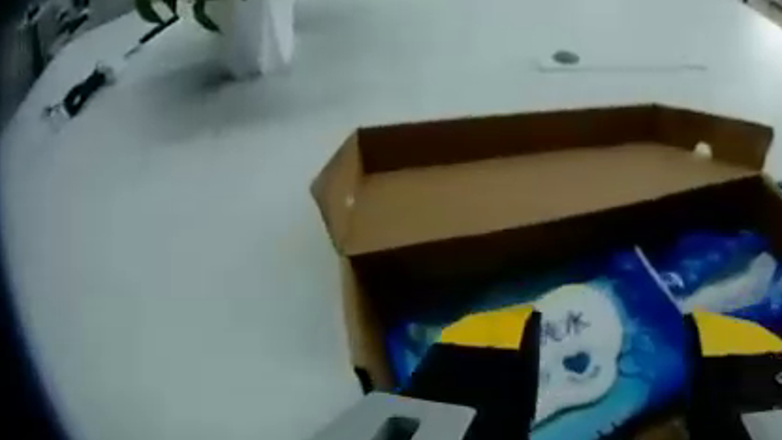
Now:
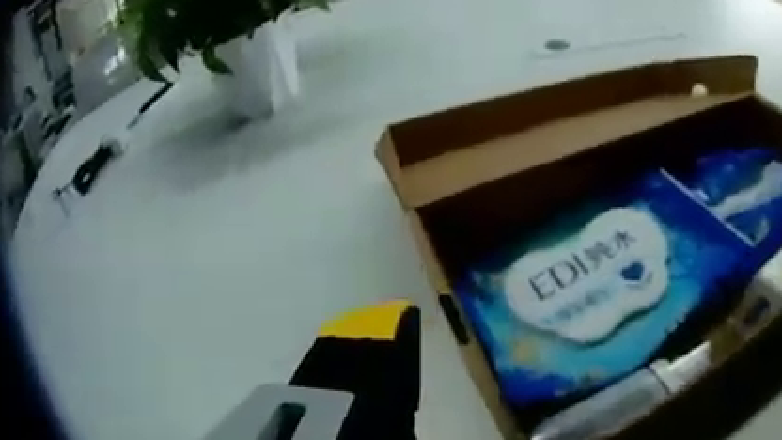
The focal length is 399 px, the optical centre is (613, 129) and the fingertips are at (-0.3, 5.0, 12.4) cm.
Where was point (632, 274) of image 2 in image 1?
[576, 365]
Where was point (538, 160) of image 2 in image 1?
[498, 223]
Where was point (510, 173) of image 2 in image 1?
[463, 234]
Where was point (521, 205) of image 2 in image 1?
[472, 262]
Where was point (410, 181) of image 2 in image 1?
[355, 216]
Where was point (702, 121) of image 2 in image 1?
[695, 197]
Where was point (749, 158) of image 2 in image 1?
[738, 246]
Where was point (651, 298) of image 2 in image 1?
[591, 394]
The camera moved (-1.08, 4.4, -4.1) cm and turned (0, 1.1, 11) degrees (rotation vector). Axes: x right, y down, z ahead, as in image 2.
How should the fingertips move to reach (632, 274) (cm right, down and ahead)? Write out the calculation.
In image 1: (576, 365)
Lens distortion: too large to triangulate
Estimated depth: about 23.7 cm
Right of the camera: about 1.2 cm
Down from the camera: about 9.0 cm
Offset = (right, down, depth) - fingertips = (1.2, 9.0, 23.7) - (-0.3, 5.0, 12.4) = (1.5, 4.0, 11.3) cm
Between the fingers? no
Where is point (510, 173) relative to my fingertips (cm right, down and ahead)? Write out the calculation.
In image 1: (463, 234)
Lens distortion: too large to triangulate
Estimated depth: about 23.3 cm
Right of the camera: about -6.2 cm
Down from the camera: about 2.7 cm
Offset = (right, down, depth) - fingertips = (-6.2, 2.7, 23.3) - (-0.3, 5.0, 12.4) = (-5.9, -2.3, 10.9) cm
Between the fingers? no
